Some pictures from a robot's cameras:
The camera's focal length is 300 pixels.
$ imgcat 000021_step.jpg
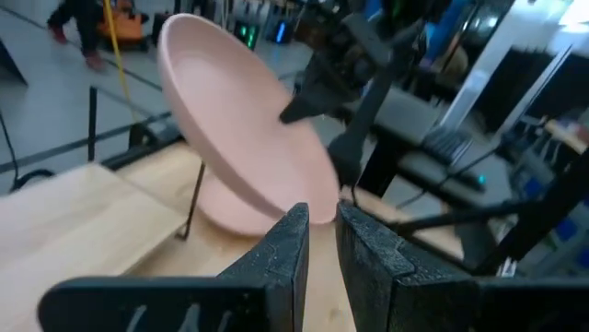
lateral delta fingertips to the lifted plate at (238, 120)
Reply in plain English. Taken left-right from the claw, the lifted plate at (238, 120) is located 6.4 cm to the left.
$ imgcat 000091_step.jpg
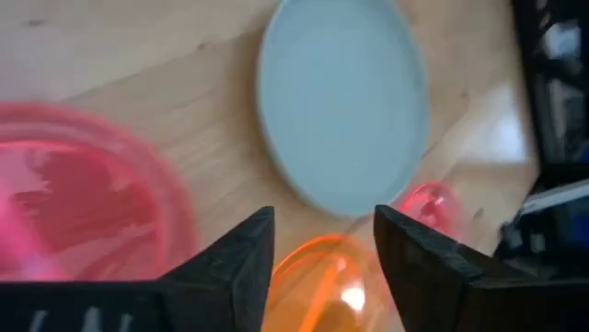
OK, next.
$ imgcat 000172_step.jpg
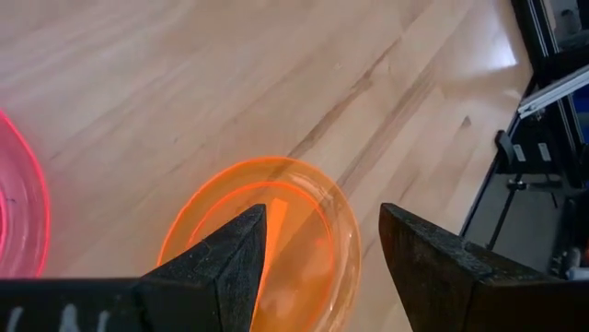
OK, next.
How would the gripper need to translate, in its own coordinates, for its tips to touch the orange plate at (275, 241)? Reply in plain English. Relative to the jaws and in their own frame, the orange plate at (275, 241) is 2.6 cm to the left, 6.6 cm down and 8.6 cm forward.
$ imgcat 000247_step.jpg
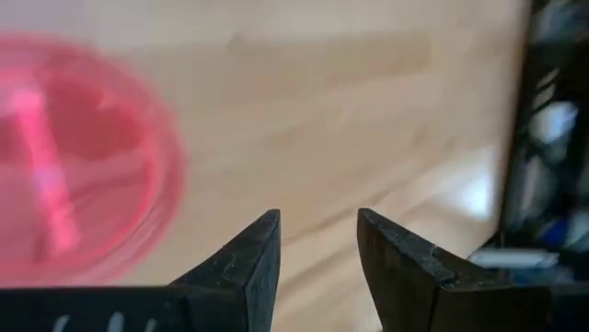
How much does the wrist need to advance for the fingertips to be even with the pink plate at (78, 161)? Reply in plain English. Depth-wise, along the approach, the pink plate at (78, 161) lies in front of the fingers by 7.6 cm.
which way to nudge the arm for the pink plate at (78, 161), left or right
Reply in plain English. To line up with the pink plate at (78, 161), the gripper must shift left.
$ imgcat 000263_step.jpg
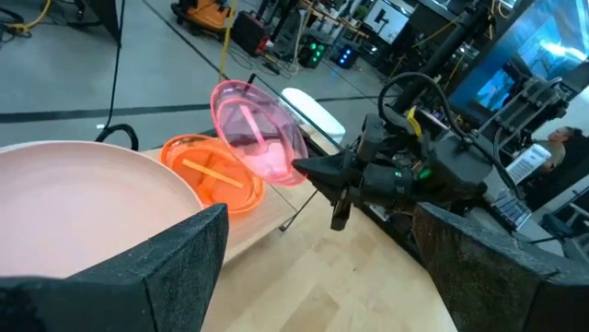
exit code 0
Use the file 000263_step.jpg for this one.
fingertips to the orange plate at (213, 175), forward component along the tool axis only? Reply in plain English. Projected onto the approach axis, the distance from the fingertips to the orange plate at (213, 175) comes to 31.4 cm.
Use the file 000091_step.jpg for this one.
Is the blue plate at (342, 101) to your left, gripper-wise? Nope
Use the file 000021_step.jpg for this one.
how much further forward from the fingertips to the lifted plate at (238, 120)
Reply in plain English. Looking down the gripper's axis, the fingertips are behind the lifted plate at (238, 120) by 17.8 cm.
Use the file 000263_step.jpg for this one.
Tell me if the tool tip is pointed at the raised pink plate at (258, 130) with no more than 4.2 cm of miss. Nope
